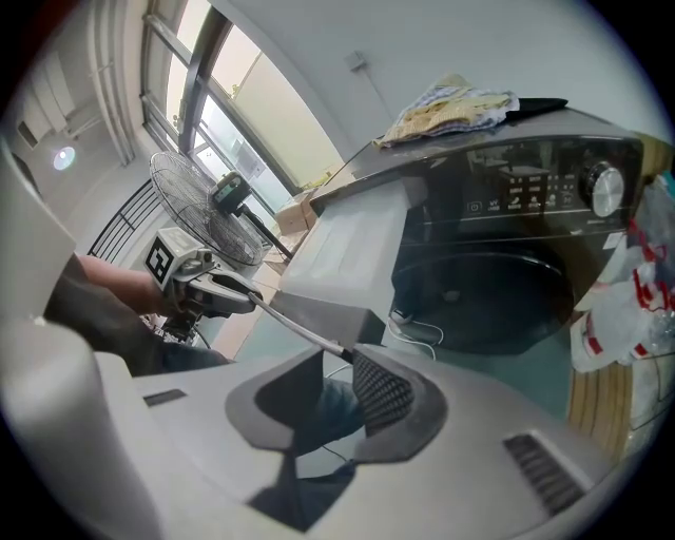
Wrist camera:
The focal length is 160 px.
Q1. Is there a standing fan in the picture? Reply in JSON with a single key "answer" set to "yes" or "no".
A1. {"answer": "yes"}

Q2. Guess how far the spot at pixel column 264, row 338 is from the lens. Answer in metres.
A2. 1.67 meters

Q3. Which is the closer of the two, the round door seen at column 484, row 296 or the spot at pixel column 297, row 165?
A3. The round door seen at column 484, row 296

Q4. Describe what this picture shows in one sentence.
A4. A wide-angle view over a gripper shows a dark front-loading washing machine with its drawer pulled out and a cloth on top, while a person's arm with another gripper device reaches in from the left near a fan and windows.

Q5. Tell me how far into the scene the spot at pixel column 293, row 219 sits, measured from the camera. Answer in metres.
A5. 1.40 meters

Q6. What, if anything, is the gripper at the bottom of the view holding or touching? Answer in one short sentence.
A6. The gripper's jaws are open and do not appear to be holding anything.

